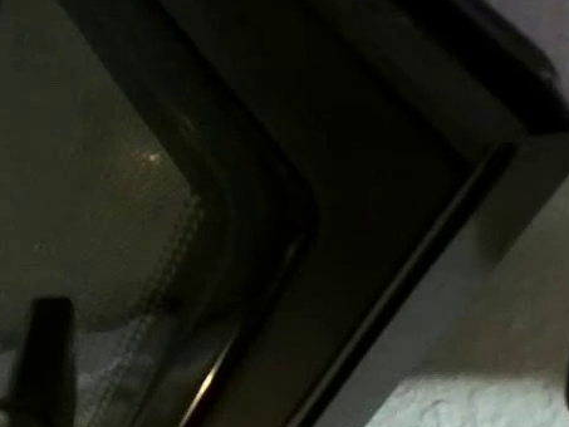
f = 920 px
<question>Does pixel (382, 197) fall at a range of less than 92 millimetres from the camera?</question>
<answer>No</answer>
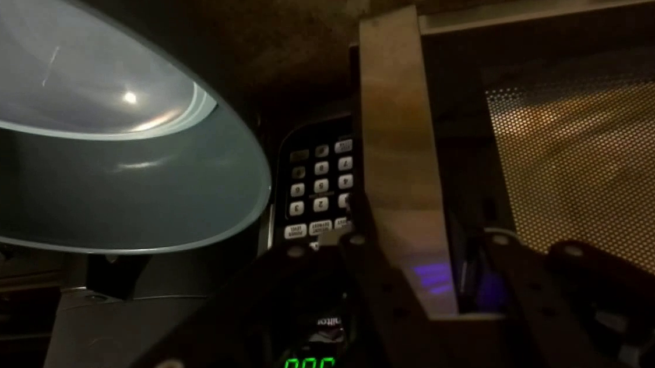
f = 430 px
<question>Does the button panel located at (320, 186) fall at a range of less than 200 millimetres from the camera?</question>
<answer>No</answer>
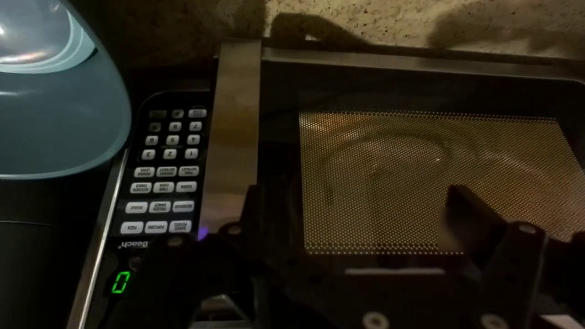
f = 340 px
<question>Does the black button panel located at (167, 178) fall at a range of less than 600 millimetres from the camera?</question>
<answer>Yes</answer>
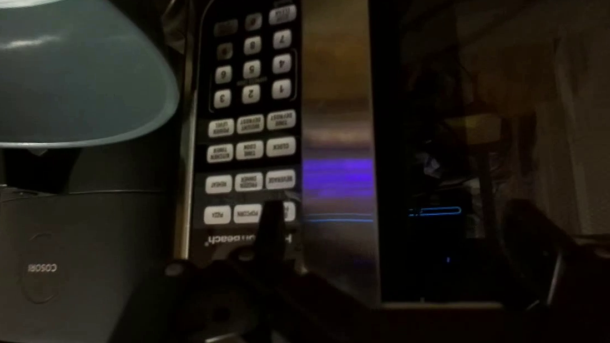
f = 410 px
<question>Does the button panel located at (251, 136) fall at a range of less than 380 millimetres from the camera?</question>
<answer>Yes</answer>
